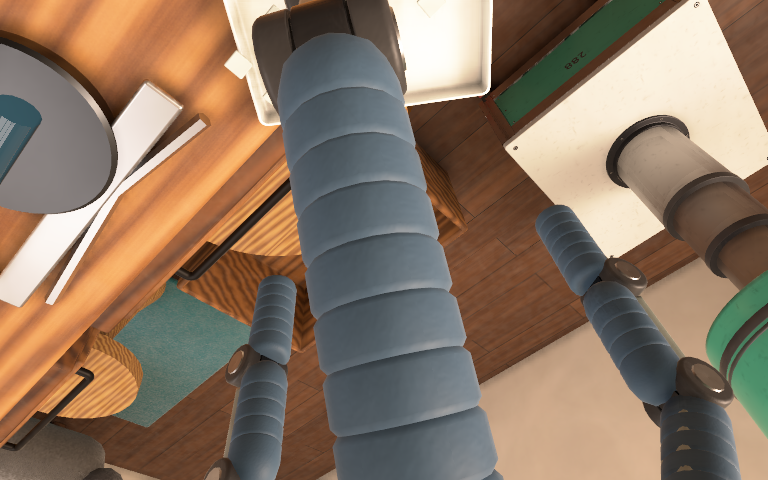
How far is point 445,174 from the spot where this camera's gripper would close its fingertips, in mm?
1329

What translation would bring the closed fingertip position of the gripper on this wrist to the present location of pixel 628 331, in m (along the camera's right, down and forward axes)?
(0.068, 0.045, -0.035)

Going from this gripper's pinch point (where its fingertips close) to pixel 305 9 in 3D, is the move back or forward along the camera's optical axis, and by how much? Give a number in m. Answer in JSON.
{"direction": "back", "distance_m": 0.115}

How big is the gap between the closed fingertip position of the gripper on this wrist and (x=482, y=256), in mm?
1631

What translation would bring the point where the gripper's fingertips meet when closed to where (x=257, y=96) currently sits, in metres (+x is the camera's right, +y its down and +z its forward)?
(-0.122, -0.115, 0.269)

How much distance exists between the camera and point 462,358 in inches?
1.84

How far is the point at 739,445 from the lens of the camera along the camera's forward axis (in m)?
1.461

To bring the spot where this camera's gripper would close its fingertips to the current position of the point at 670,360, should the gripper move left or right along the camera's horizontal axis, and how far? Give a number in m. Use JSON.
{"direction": "right", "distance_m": 0.074}

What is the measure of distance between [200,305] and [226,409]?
28.45 inches

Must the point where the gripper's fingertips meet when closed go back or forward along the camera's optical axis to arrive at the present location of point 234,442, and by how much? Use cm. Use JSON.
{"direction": "back", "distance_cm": 3.1}

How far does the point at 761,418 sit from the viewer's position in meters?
0.681

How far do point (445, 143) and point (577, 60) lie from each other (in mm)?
453

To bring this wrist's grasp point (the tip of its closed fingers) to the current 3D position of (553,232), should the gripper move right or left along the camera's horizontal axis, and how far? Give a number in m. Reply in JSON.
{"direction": "right", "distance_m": 0.060}

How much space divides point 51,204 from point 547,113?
0.955 metres

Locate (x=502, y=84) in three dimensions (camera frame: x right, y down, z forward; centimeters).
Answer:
(32.0, -42.0, 128.8)

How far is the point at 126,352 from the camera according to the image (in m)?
1.319

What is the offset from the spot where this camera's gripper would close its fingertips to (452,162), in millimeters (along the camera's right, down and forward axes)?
(212, -226, 1329)

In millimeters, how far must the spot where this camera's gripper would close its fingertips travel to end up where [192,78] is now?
351

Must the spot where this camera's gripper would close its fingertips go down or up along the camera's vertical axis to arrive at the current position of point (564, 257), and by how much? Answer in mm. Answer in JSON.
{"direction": "down", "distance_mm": 24}

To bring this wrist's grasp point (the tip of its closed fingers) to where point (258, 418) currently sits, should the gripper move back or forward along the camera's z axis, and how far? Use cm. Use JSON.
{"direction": "back", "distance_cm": 2.7}
